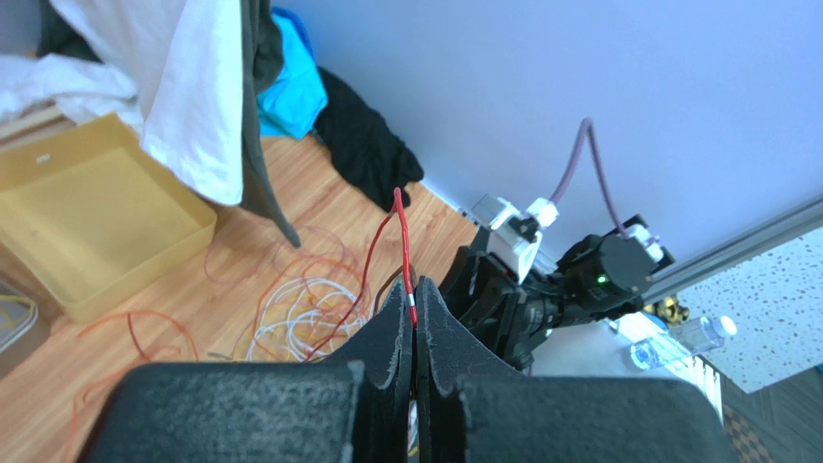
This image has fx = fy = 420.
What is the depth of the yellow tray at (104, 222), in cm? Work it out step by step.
Physical size ≈ 20.8 cm
Opposite edges: (27, 144), (156, 279)
Size in pixels = √((156 - 27)² + (279 - 144)²) = 187 px
Distance = focal length · physical size / size in pixels = 420 · 20.8 / 187 = 46.7 cm
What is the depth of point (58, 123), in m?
0.530
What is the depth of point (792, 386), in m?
2.368
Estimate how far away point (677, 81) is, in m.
0.568
